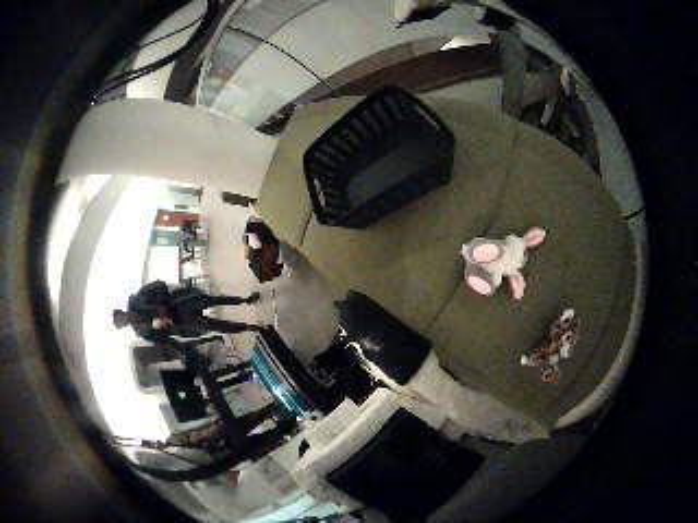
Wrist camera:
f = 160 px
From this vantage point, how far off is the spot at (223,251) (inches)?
119.6 in.
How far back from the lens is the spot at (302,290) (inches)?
54.1 in.
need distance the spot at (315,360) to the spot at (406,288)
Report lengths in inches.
11.6 in.
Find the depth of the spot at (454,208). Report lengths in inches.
14.1 in.
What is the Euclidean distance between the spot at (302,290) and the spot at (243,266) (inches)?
58.2 in.
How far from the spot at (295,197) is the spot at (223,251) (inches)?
132.3 in.
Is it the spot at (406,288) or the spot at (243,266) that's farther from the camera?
The spot at (243,266).
